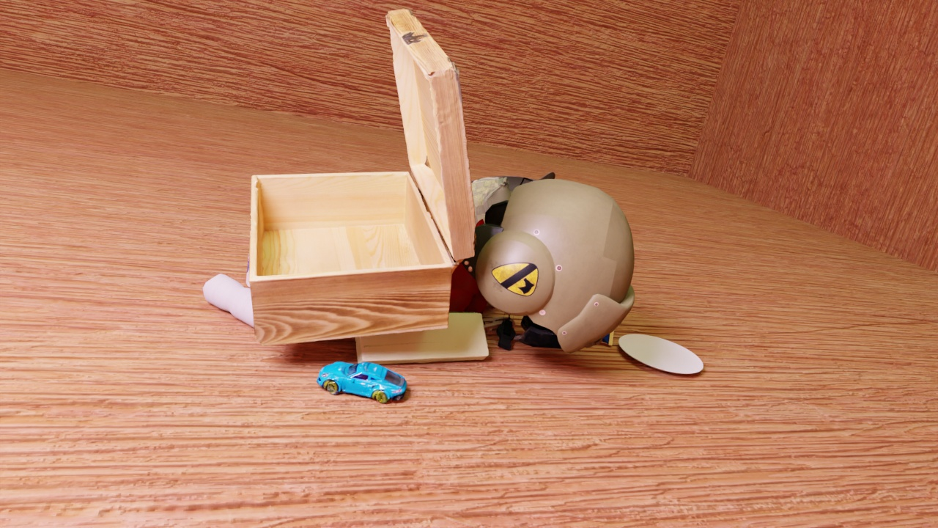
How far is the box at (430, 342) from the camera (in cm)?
92.7
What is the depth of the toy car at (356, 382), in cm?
79.3
